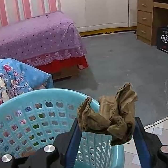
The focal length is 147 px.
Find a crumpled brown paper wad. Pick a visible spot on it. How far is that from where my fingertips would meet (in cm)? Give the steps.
Where the fingertips would meet: at (106, 126), depth ≈ 12.9 cm
Crumpled brown paper wad: at (112, 115), depth ≈ 10.7 cm
Ahead = object depth - fingertip depth = 10.7 - 12.9 = -2.2 cm
Right of the fingertips ≈ 0.5 cm
Down from the fingertips ≈ -1.5 cm
Straight-line distance = sqrt(ahead^2 + right^2 + down^2) = sqrt((-2.2)^2 + 0.5^2 + (-1.5)^2) = 2.7 cm
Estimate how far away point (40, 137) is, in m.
0.300
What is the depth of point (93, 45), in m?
2.021
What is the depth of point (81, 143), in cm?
30.3
